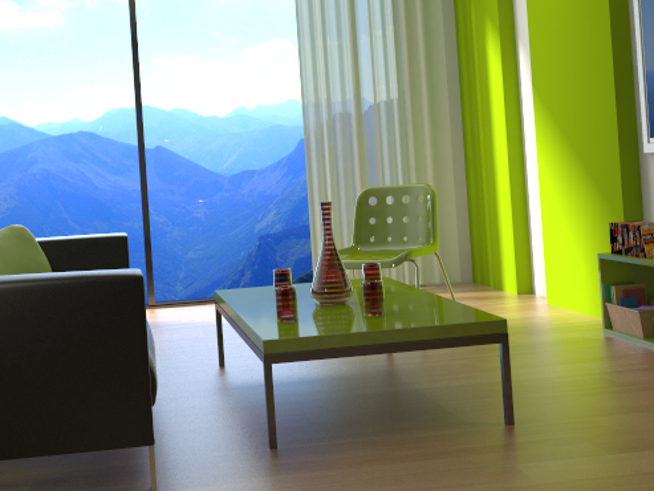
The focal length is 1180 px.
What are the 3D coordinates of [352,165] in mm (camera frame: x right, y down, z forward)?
(170, -547, 7988)

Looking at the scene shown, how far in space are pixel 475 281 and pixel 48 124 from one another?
280 inches

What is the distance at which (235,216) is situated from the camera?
1414 centimetres

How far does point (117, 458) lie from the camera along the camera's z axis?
149 inches

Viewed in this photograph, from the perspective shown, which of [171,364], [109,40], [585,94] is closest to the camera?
[171,364]

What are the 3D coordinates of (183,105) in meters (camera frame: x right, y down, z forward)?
(-1.72, -1.68, 13.99)

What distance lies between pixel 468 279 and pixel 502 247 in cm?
72

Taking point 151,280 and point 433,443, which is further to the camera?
point 151,280

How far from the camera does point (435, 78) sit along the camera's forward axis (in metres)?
8.04

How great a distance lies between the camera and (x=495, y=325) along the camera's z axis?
3904 millimetres

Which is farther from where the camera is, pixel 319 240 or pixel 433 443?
pixel 319 240

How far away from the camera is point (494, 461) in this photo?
349cm

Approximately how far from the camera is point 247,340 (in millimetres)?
4192

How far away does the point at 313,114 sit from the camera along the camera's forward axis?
788 centimetres

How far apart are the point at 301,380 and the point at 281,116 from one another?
936cm

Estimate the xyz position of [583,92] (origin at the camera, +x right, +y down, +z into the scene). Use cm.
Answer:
(133, -80, 615)

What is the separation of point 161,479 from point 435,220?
2850mm

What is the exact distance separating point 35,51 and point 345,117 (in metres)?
6.78

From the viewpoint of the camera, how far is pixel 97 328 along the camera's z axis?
10.6 feet

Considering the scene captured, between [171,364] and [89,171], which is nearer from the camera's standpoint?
[171,364]

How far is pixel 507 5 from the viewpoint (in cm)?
731

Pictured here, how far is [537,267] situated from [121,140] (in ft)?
25.2

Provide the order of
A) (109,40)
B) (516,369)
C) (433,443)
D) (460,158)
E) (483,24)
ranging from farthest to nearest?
(109,40) > (460,158) > (483,24) > (516,369) > (433,443)
